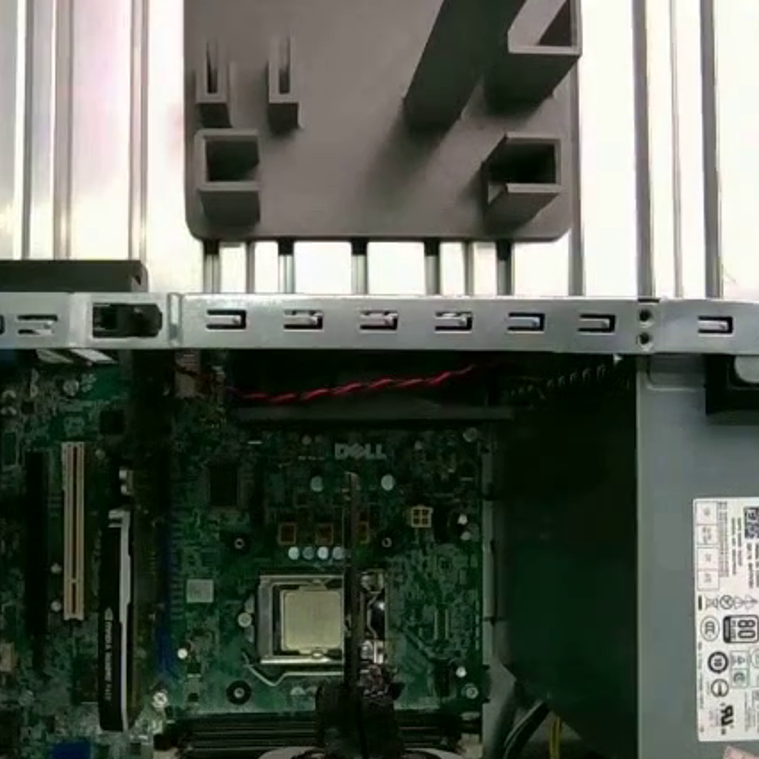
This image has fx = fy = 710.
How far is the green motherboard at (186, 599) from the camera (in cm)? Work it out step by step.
True span ≈ 24.3 cm
Endpoints: (0, 597), (481, 603)
Span in pixels = √((481 − 0)² + (603 − 597)²) = 481 px
Depth = focal length × true span / span in pixels = 710 × 24.3 / 481 = 35.9 cm
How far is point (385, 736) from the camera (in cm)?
13.0
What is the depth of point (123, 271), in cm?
23.2
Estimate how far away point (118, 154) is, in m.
0.373
